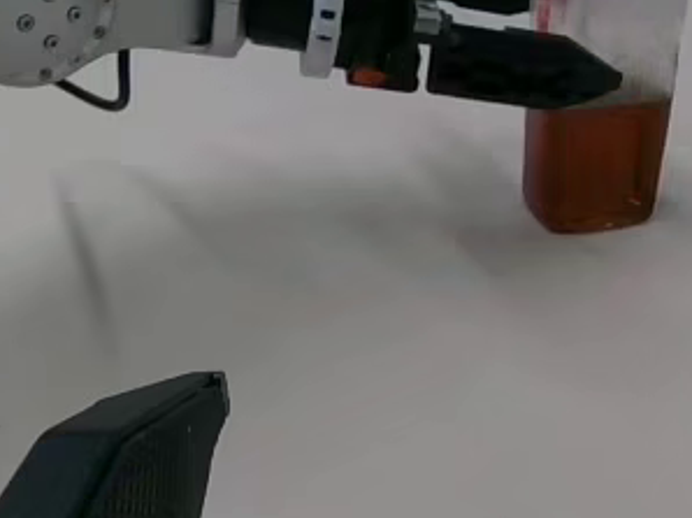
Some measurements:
The spot at pixel x=660, y=516 is at a depth of 9.8 inches.
The spot at pixel x=430, y=12 is at a depth of 13.1 inches.
The spot at pixel x=61, y=298 is at a depth of 14.4 inches.
